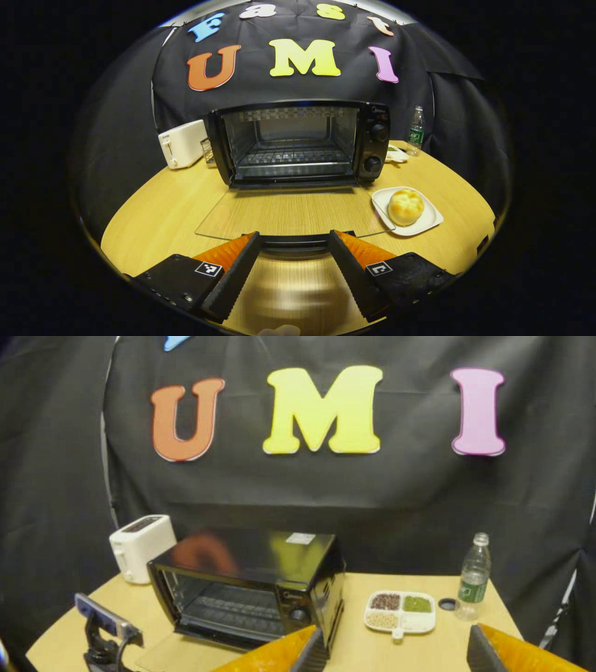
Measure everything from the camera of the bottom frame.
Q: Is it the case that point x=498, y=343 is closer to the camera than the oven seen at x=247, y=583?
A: No.
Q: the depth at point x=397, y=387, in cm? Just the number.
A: 76.4
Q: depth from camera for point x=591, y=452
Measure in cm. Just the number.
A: 55.9
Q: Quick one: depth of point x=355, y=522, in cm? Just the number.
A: 86.9
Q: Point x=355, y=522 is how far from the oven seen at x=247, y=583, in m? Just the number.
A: 0.487
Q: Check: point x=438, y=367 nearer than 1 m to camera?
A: Yes.
